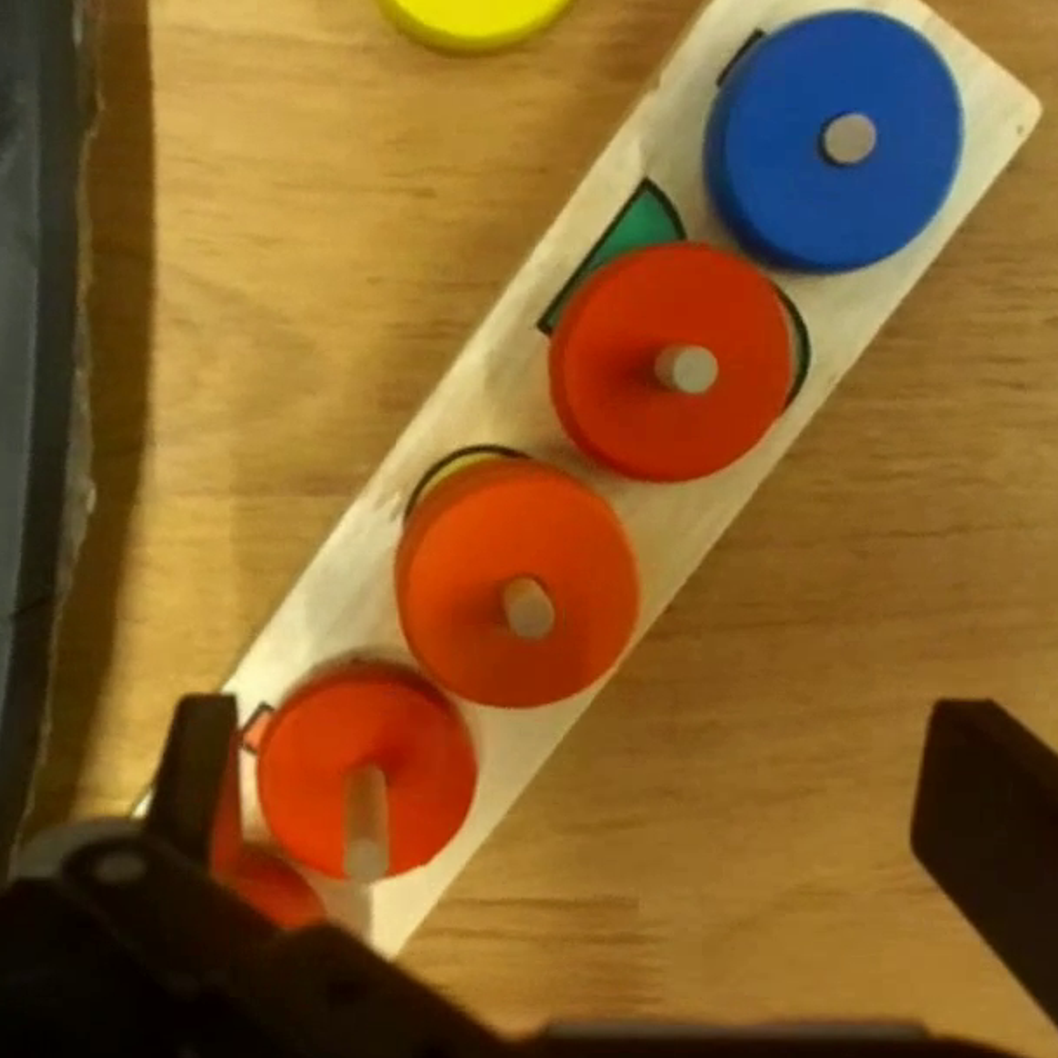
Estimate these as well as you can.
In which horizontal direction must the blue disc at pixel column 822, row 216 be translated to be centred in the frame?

left

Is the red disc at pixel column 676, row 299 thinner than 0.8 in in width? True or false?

False.

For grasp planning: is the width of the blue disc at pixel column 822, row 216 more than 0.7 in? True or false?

True.

